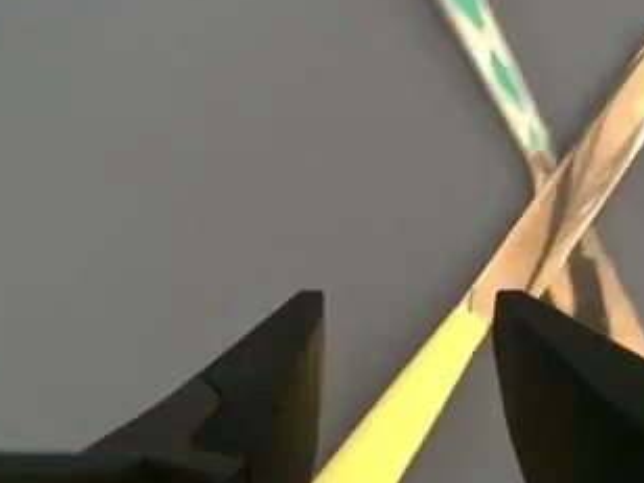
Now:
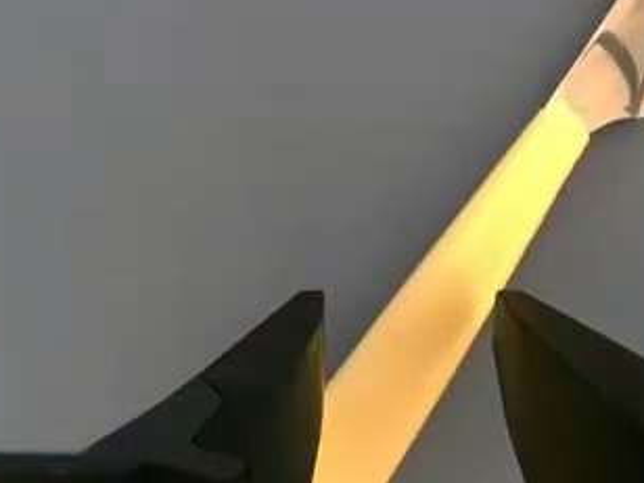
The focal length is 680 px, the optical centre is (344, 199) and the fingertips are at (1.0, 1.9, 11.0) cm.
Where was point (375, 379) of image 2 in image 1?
[352, 471]
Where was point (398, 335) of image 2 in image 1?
[369, 440]
